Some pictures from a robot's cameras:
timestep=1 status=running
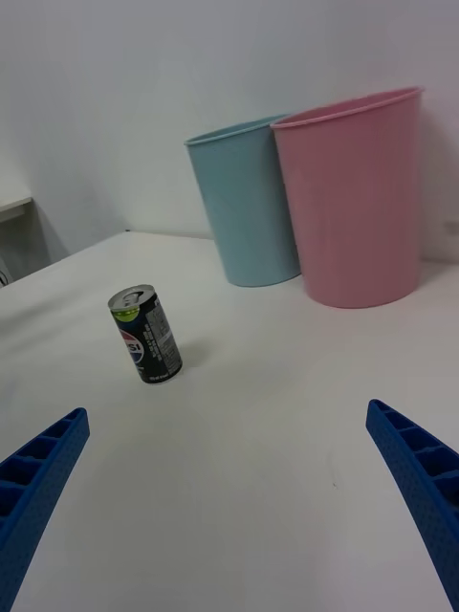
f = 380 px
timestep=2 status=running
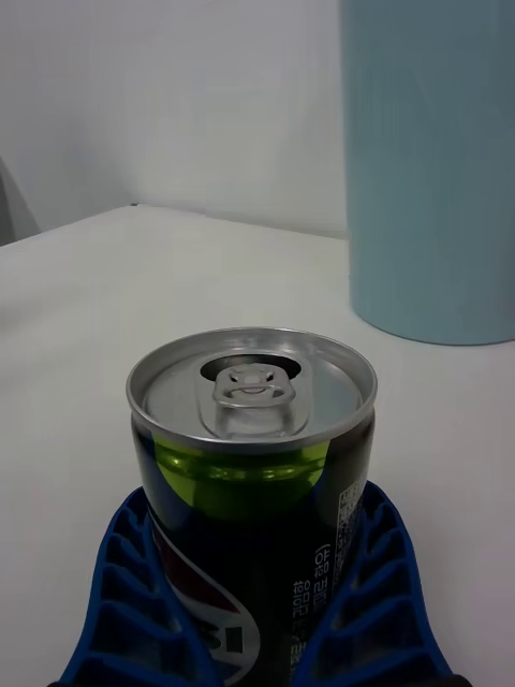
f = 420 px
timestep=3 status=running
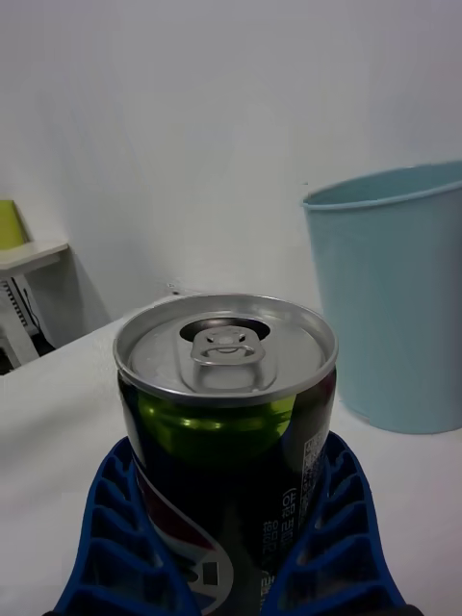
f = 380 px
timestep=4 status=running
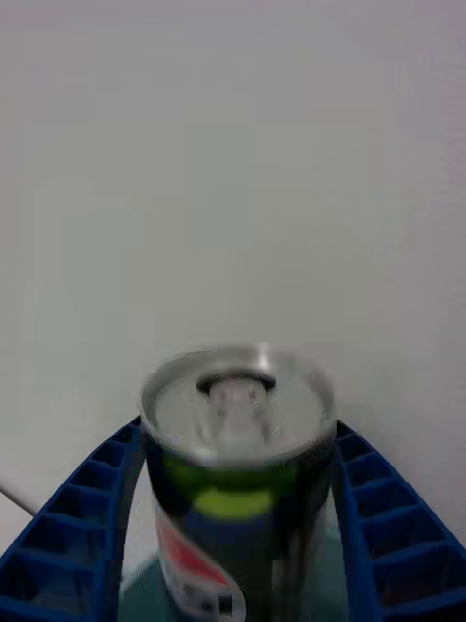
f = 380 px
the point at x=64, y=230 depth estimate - 10.6 inches
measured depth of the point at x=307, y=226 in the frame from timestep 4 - 6.6 inches
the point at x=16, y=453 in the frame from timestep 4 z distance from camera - 19.8 inches
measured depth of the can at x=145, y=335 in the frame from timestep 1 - 15.6 inches
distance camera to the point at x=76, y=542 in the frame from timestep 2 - 7.5 inches
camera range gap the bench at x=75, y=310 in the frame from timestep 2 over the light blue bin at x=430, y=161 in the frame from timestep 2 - 7.3 inches
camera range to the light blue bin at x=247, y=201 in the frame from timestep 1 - 20.1 inches
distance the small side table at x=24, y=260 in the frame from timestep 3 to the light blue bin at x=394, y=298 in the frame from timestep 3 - 56.0 inches
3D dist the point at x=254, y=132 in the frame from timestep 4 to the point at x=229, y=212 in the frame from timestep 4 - 1.5 inches
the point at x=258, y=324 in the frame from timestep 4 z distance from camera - 7.9 inches
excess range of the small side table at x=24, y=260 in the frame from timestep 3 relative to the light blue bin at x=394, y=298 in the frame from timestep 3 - 43.3 inches
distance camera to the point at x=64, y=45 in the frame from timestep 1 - 35.1 inches
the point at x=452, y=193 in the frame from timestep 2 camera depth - 9.0 inches
